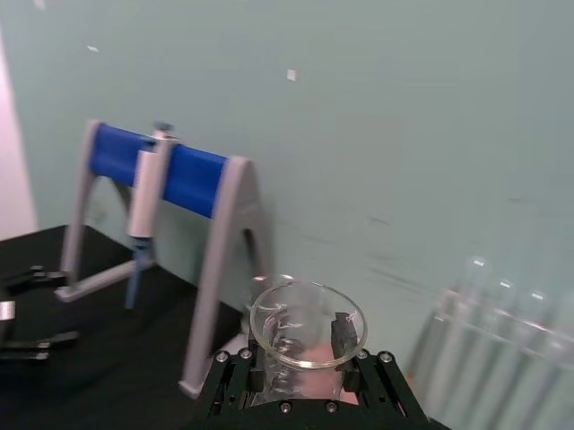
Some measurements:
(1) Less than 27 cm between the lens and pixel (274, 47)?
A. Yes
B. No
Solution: B.
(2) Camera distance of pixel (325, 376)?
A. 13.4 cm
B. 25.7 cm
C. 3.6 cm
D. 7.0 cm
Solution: A.
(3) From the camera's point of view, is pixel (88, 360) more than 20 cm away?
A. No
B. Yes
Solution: B.
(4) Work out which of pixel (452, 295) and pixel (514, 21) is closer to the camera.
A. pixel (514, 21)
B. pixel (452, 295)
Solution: A.
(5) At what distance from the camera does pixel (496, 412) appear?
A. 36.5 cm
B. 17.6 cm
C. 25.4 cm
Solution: A.
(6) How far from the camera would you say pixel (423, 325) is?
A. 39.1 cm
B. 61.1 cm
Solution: A.
